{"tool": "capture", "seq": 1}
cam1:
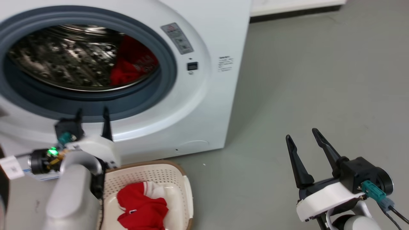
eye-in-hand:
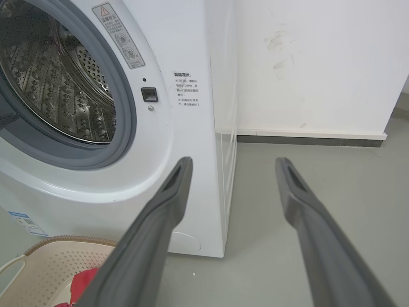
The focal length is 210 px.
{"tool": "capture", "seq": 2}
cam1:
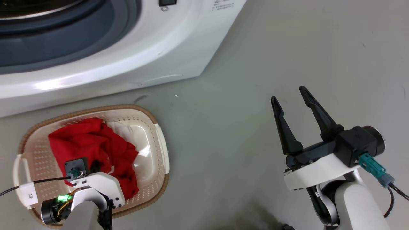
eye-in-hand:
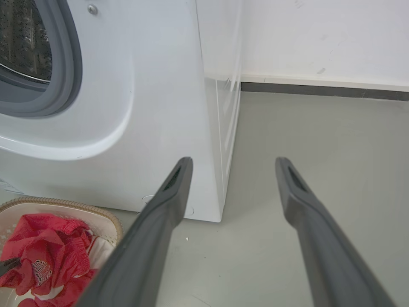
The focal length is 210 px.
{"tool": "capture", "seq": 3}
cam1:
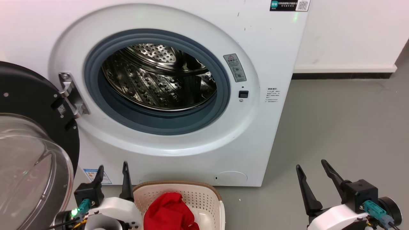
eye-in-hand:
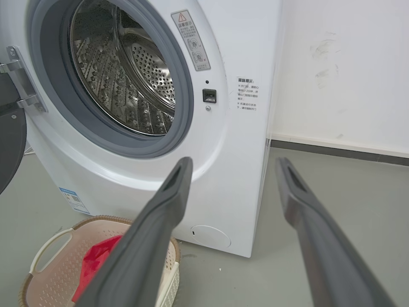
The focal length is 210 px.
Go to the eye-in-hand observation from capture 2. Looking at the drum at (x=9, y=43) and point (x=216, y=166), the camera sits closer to point (x=216, y=166).
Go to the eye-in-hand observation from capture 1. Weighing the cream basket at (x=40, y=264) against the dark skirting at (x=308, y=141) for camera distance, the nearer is the cream basket.
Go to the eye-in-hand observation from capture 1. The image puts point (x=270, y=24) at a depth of 70.4 cm.
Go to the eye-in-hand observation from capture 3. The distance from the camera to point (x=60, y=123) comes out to 52.4 cm.
